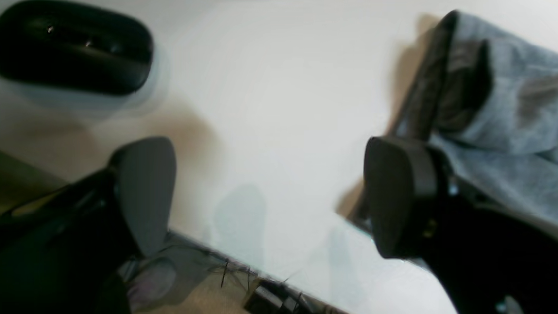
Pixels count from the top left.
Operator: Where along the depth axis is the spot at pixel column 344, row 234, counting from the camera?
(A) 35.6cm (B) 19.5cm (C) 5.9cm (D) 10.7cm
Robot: B
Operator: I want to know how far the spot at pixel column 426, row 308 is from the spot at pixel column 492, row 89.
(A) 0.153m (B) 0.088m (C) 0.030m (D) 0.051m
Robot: A
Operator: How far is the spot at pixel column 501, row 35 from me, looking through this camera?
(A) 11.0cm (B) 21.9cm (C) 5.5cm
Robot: B
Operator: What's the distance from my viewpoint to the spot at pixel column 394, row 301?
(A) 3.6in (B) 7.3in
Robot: B
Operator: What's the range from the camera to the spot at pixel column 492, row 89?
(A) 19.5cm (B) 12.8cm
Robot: A
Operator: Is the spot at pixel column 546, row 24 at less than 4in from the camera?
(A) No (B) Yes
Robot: A
